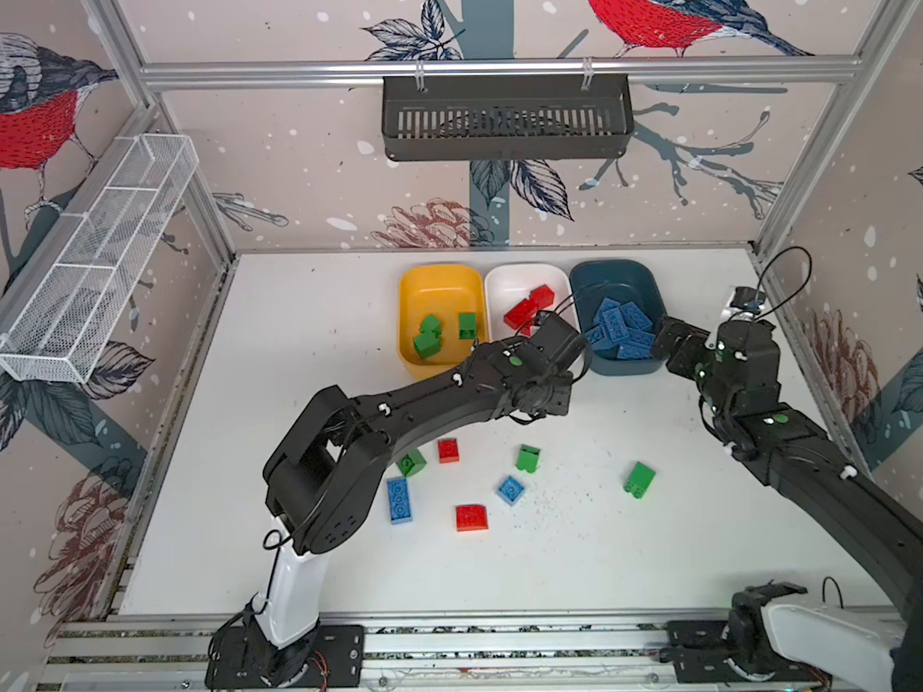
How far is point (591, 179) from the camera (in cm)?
115.9
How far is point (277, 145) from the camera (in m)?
1.08
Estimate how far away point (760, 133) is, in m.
1.06
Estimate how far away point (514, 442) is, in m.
0.94
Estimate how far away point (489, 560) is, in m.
0.83
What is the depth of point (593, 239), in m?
1.27
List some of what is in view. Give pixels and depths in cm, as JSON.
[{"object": "red lego", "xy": [470, 516], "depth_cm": 84.9}, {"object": "black hanging wire basket", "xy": [582, 124], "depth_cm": 107.8}]
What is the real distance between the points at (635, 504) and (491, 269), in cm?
48.9
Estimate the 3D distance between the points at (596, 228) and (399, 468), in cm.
67.4
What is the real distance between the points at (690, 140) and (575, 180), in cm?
22.8
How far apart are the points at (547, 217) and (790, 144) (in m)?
0.48
